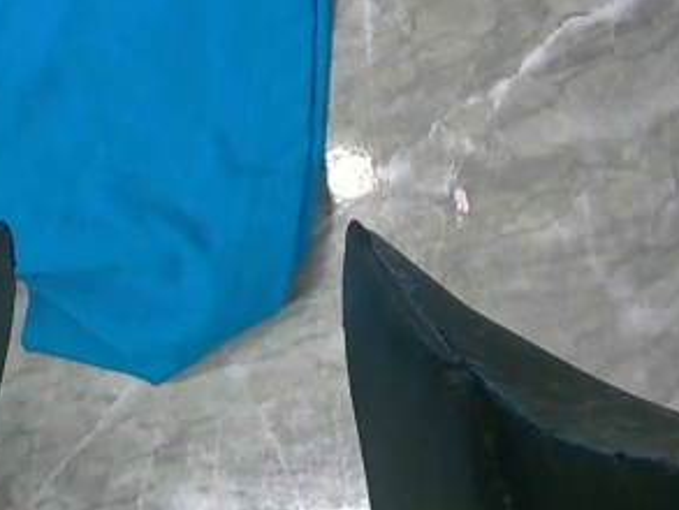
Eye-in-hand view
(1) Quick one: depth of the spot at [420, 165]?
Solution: 26cm
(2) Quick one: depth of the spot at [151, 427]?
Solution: 29cm
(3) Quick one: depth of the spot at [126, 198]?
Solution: 26cm
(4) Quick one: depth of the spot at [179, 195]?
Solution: 26cm
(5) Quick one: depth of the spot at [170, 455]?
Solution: 29cm
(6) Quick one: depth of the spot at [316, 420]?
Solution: 27cm
